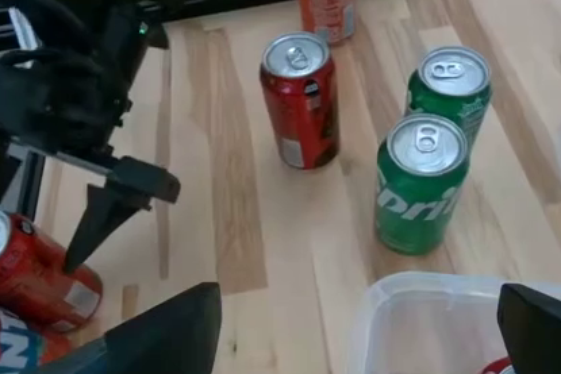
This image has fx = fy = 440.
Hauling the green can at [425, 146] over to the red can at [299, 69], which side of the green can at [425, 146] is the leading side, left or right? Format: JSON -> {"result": "left"}
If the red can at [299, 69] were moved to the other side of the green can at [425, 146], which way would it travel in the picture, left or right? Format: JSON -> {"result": "right"}
